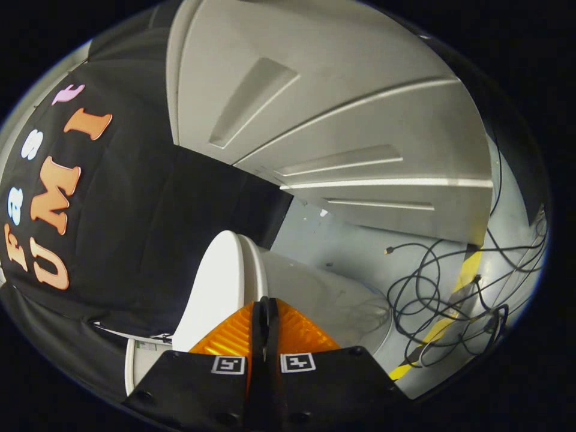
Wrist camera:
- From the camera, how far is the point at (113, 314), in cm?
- The point at (113, 314) sits about 81 centimeters away.
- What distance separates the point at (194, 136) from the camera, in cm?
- I'd estimate 29 centimeters.
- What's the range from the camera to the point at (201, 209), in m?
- Looks like 1.00 meters.
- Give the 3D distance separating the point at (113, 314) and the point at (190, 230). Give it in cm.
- About 104 centimeters.
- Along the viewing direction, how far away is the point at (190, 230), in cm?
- 100 centimeters.
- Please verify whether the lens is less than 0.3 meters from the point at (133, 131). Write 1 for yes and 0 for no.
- 0
